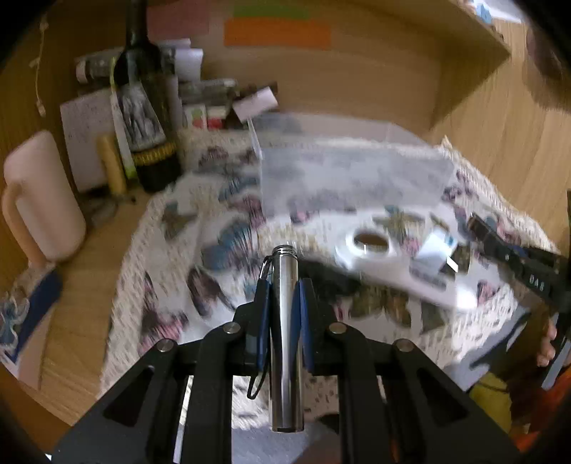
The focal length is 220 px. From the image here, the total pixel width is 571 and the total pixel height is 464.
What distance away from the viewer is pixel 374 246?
15.8 centimetres

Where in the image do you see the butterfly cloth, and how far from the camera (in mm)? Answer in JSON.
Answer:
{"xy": [171, 286], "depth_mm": 152}

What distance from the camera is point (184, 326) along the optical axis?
12.8 cm

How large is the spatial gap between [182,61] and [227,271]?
28.8 cm

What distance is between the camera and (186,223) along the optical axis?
21.1cm

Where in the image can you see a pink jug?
(43, 200)

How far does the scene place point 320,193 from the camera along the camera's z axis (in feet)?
0.721

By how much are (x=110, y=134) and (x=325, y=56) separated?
40.8 cm

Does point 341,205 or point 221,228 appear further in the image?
point 341,205

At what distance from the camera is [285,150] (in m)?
0.177

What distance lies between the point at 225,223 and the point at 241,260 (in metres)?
0.051

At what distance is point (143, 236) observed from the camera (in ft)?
0.635

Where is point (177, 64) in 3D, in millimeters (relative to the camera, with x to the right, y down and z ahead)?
(-152, -232, 214)

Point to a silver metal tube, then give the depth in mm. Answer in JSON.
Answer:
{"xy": [286, 321], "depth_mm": 95}

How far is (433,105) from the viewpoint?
0.415 m

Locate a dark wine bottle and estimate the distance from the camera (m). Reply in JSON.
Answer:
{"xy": [143, 107], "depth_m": 0.188}

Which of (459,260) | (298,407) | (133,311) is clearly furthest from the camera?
(459,260)

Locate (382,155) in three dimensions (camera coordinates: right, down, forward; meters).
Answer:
(0.098, -0.076, 0.199)

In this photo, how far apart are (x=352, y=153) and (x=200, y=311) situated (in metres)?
0.187

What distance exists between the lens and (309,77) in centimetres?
36.1

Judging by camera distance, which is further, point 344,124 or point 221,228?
point 344,124
